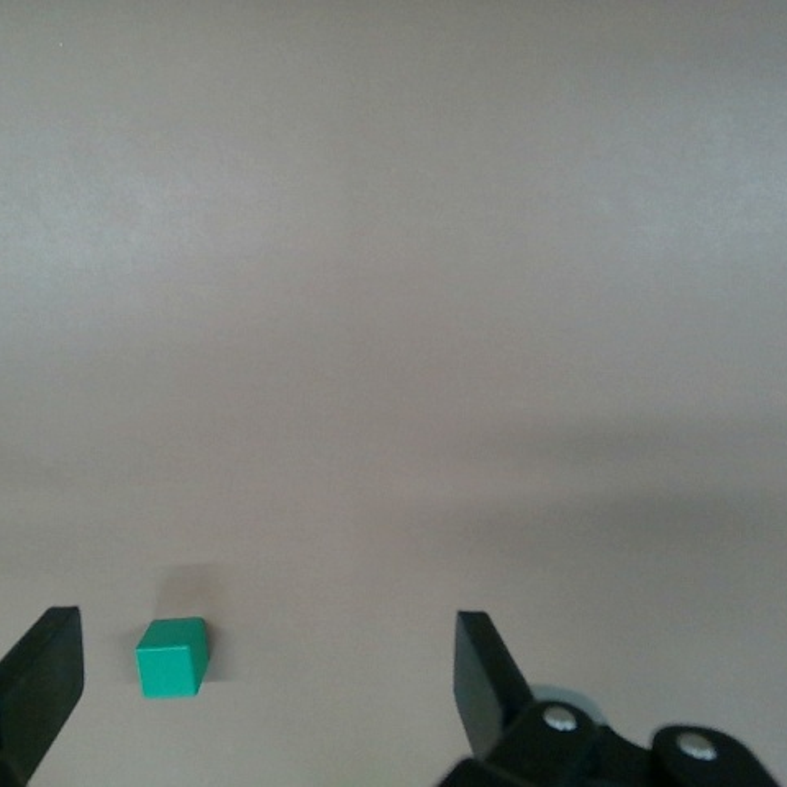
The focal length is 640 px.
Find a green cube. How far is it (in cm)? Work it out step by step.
Location: (172, 646)
Edge pixels: (172, 620), (172, 697)
Apparent size = 697 - 620 = 77 px
True size ≈ 6.5 cm
Depth = focal length × true size / apparent size = 640 × 6.5 / 77 = 54.0 cm
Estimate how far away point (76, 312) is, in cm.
54.8
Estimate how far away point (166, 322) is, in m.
0.546
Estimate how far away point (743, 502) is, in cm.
54.6
